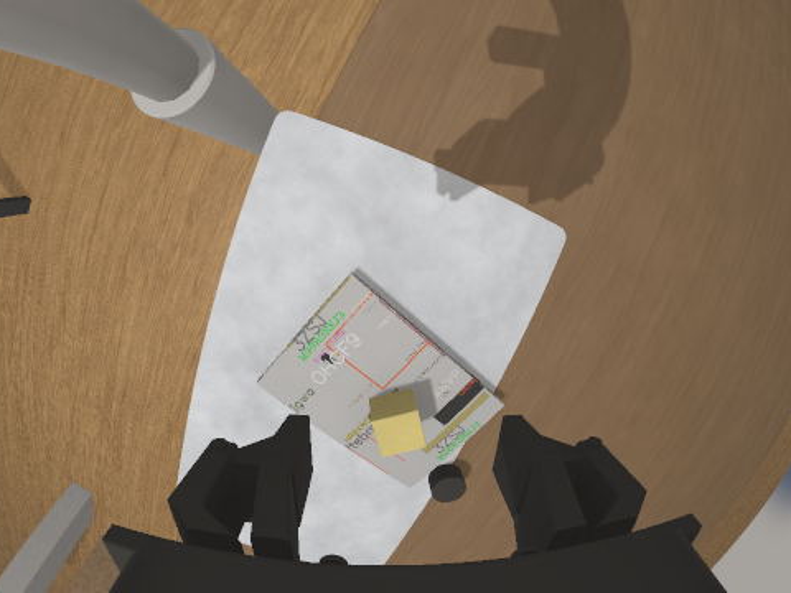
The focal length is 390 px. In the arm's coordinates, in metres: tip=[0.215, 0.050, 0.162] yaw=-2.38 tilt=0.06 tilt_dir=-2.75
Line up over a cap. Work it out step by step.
Cap: pixel (447, 483)
Where the gripper would land: (371, 277)
Offset right in the image ≈ 0.088 m
Offset up in the image ≈ -0.225 m
Image right, in the arm's axes = (cos(yaw), sin(yaw)) = (cos(-2.38), sin(-2.38)) = (-0.724, -0.690)
Image up, in the arm's axes = (-sin(yaw), cos(yaw)) = (0.690, -0.724)
Move = offset right × image right + offset up × image up = 0.088 × (-0.724, -0.690) + (-0.225) × (0.690, -0.724) = (-0.219, 0.102) m
New position = tip + move = (0.215, 0.050) + (-0.219, 0.102) = (-0.004, 0.152) m
Distance to move = √((-0.219)² + 0.102²) = 0.242 m
Lined up before moving (within 0.02 m)? 0.242 ≥ 0.02, so no
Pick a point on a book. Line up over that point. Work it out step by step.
Book: pixel (371, 364)
Where the gripper would land: (371, 277)
Offset right in the image ≈ 0.001 m
Offset up in the image ≈ -0.081 m
Image right, in the arm's axes = (cos(yaw), sin(yaw)) = (cos(-2.38), sin(-2.38)) = (-0.724, -0.690)
Image up, in the arm's axes = (-sin(yaw), cos(yaw)) = (0.690, -0.724)
Move = offset right × image right + offset up × image up = 0.001 × (-0.724, -0.690) + (-0.081) × (0.690, -0.724) = (-0.057, 0.058) m
New position = tip + move = (0.215, 0.050) + (-0.057, 0.058) = (0.158, 0.108) m
Distance to move = √((-0.057)² + 0.058²) = 0.081 m
Lined up before moving (within 0.02 m)? 0.081 ≥ 0.02, so no
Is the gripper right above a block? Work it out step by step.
Block: pixel (396, 422)
Where the gripper would land: (371, 277)
Offset right in the image ≈ 0.022 m
Offset up in the image ≈ -0.118 m
Image right, in the arm's axes = (cos(yaw), sin(yaw)) = (cos(-2.38), sin(-2.38)) = (-0.724, -0.690)
Image up, in the arm's axes = (-sin(yaw), cos(yaw)) = (0.690, -0.724)
Move = offset right × image right + offset up × image up = 0.022 × (-0.724, -0.690) + (-0.118) × (0.690, -0.724) = (-0.097, 0.070) m
New position = tip + move = (0.215, 0.050) + (-0.097, 0.070) = (0.118, 0.120) m
Distance to move = √((-0.097)² + 0.070²) = 0.120 m
Lined up (within 0.02 m)? 0.120 ≥ 0.02, so no
